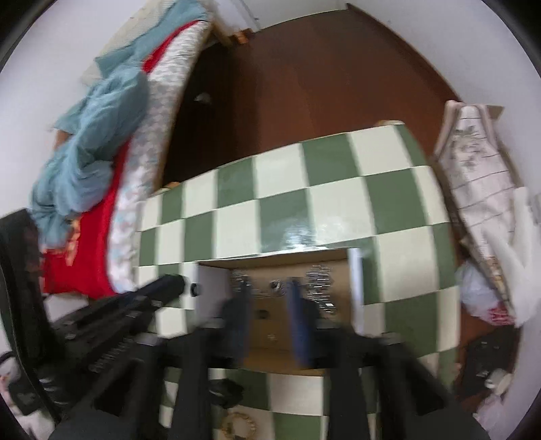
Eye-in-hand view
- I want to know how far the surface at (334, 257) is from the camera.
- 21.6 cm
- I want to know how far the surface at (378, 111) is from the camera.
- 70.8 cm
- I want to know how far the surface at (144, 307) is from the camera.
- 11.5 cm
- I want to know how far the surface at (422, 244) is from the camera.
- 20.0 cm
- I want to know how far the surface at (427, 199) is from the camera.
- 20.6 cm
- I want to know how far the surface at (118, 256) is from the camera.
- 41.3 cm
